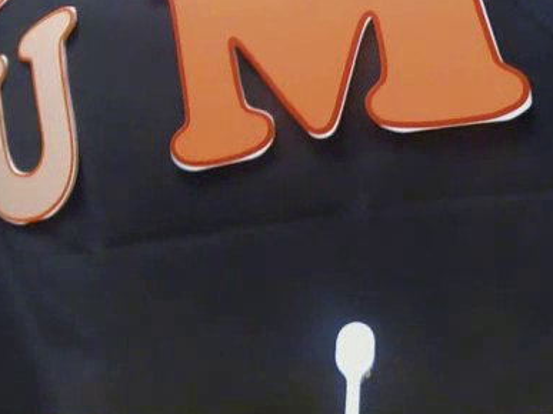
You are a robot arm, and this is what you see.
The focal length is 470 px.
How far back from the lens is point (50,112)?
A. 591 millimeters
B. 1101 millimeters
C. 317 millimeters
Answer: A
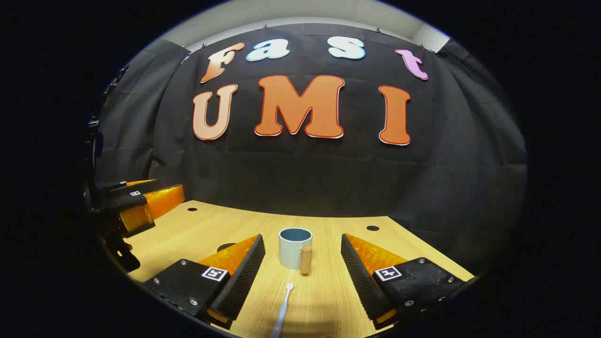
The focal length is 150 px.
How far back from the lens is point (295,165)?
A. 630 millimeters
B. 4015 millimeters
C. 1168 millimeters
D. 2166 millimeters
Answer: A
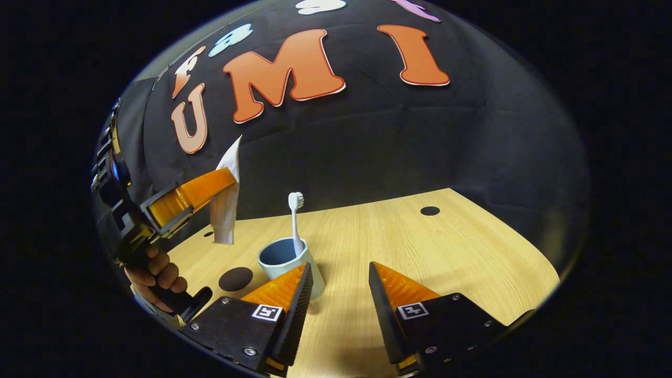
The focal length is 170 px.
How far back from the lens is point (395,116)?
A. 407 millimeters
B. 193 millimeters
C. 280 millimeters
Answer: A
